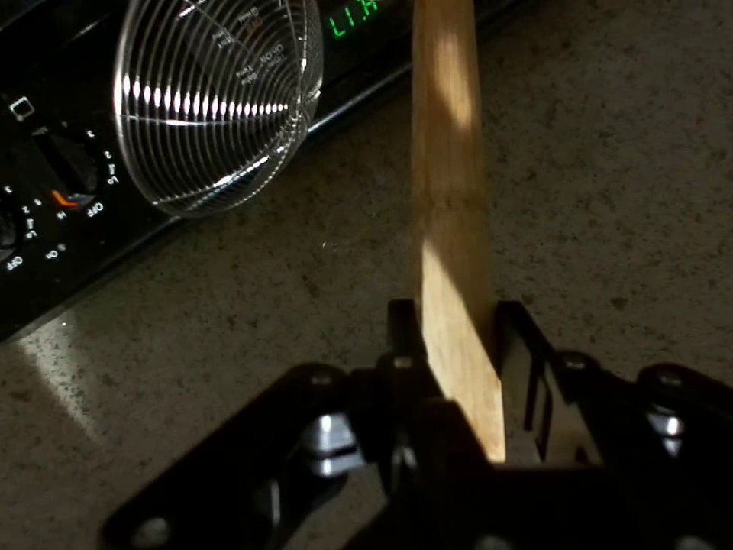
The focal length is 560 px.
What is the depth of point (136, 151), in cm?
37.3
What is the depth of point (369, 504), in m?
0.474
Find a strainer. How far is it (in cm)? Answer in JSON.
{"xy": [220, 58], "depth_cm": 38.3}
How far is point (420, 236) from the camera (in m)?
0.175
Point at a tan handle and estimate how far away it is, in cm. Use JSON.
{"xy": [454, 287], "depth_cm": 16.7}
